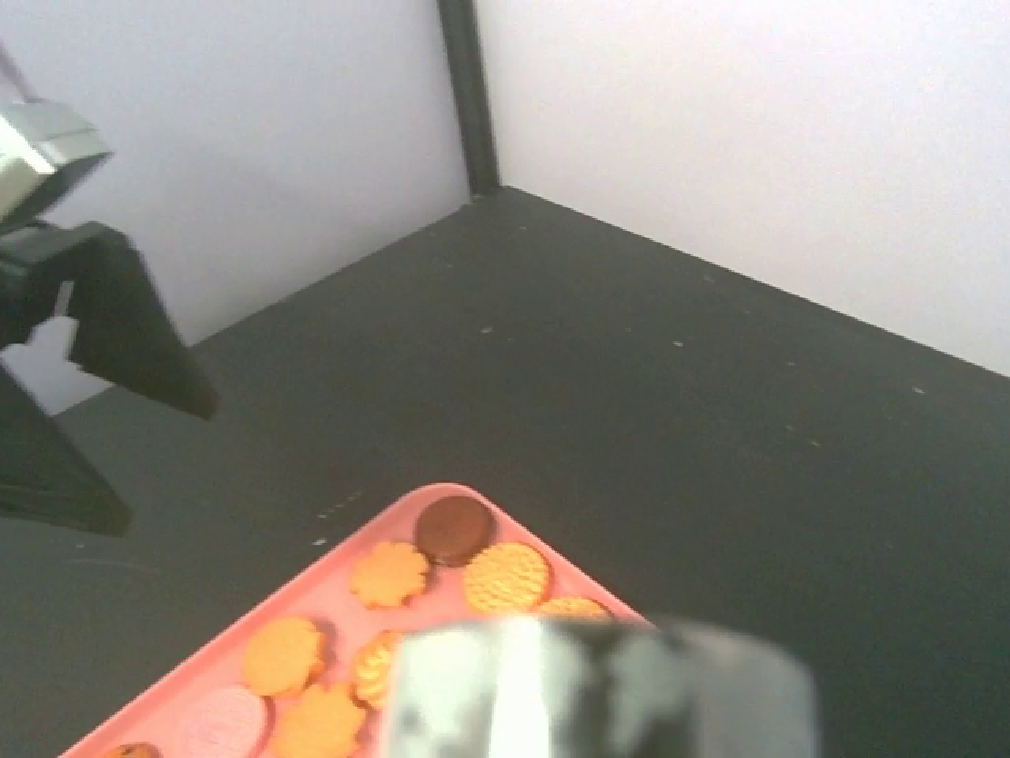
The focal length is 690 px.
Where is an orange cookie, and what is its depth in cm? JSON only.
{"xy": [507, 575], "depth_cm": 37.4}
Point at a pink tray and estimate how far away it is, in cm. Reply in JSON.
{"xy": [317, 599], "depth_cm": 38.7}
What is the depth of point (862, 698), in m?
0.316
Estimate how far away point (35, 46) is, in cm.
47.9
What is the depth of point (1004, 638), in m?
0.330
